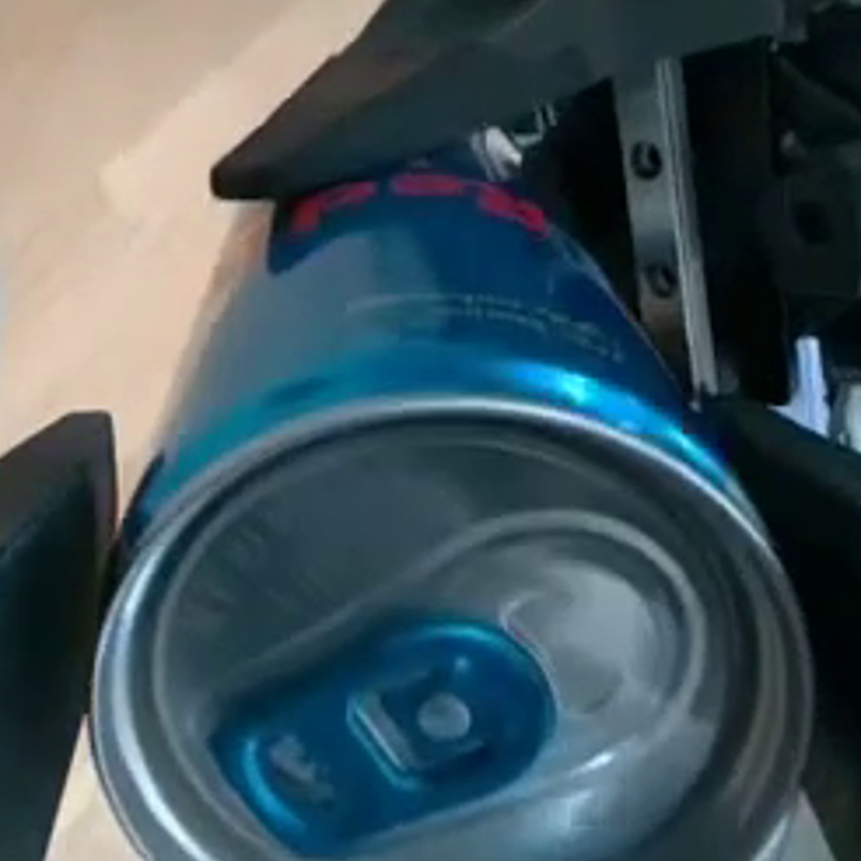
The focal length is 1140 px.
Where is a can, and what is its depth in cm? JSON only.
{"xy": [456, 670], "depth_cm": 8.1}
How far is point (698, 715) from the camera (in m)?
0.09
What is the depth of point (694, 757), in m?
0.09
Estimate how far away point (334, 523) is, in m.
0.08
